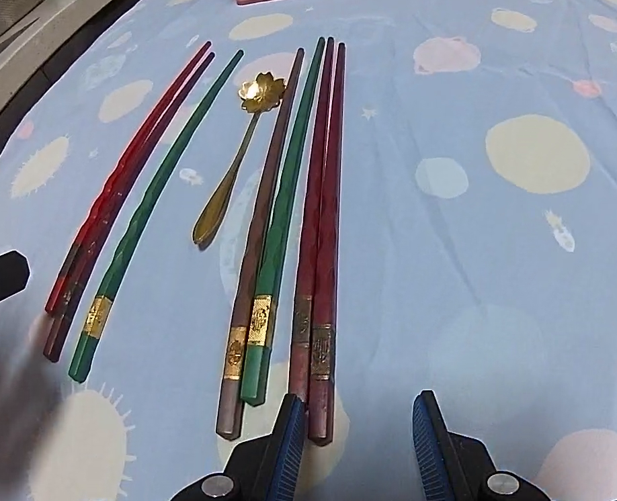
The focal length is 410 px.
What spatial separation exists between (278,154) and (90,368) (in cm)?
13.3

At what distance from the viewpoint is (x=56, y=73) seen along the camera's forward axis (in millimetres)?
445

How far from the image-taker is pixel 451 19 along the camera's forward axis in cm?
25.6

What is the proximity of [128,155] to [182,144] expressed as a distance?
1.61 inches

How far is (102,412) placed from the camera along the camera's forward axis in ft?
0.483

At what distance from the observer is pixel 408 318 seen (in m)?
0.140

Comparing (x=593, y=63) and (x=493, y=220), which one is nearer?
(x=493, y=220)

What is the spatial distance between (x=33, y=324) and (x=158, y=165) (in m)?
0.112

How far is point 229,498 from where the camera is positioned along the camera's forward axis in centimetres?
7.1

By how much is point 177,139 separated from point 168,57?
0.447ft

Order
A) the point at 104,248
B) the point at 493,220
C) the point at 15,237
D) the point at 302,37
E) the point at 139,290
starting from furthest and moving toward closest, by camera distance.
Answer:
1. the point at 302,37
2. the point at 15,237
3. the point at 104,248
4. the point at 139,290
5. the point at 493,220

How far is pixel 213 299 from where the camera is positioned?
0.538ft

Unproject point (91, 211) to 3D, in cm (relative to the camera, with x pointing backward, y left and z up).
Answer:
(-21.7, 12.5, 2.5)

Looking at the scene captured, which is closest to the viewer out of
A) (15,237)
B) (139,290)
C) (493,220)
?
(493,220)

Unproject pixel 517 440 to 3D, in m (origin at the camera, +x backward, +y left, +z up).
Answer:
(-0.107, -0.064, -0.058)

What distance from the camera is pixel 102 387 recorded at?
15.4 cm

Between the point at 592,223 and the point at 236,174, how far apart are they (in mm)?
165

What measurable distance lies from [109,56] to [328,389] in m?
0.395

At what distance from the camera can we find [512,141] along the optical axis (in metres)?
0.177

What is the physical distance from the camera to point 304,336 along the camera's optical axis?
14.3 centimetres

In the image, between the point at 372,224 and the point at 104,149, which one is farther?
the point at 104,149

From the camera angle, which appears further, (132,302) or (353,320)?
(132,302)

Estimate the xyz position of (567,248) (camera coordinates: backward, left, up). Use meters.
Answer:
(-0.140, -0.100, 0.003)
